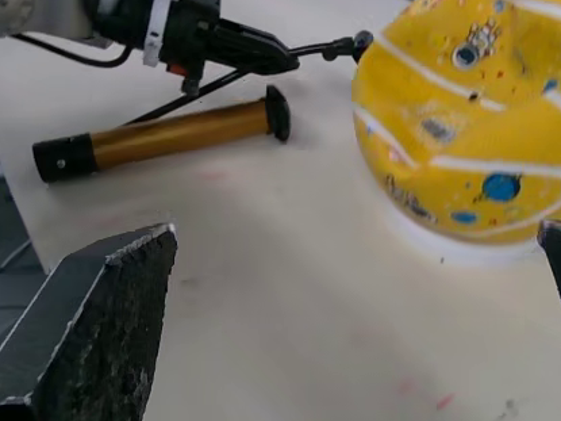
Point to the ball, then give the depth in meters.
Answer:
(504, 88), 0.301 meters

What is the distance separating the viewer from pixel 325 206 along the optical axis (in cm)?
36.9

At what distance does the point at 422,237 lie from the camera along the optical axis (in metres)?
0.34

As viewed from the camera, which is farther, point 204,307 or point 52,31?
point 52,31

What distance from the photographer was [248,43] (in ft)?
1.35

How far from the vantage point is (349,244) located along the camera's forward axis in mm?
340

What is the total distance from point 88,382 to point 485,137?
23.7 centimetres

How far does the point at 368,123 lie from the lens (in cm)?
31.5

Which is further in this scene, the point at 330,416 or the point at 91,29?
the point at 91,29

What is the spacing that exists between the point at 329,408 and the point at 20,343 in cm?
21.3

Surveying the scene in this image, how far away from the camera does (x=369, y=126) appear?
31.4 cm

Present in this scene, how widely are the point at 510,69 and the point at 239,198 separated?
0.638 ft

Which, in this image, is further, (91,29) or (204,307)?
(91,29)

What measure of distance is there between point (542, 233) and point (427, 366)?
7.41 inches

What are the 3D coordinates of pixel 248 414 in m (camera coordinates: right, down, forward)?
(-0.015, 0.097, 0.252)

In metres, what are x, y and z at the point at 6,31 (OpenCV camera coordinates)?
(-0.184, -0.120, 0.361)

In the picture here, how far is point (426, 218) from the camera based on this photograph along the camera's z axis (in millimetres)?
306

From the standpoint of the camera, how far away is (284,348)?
0.920 ft
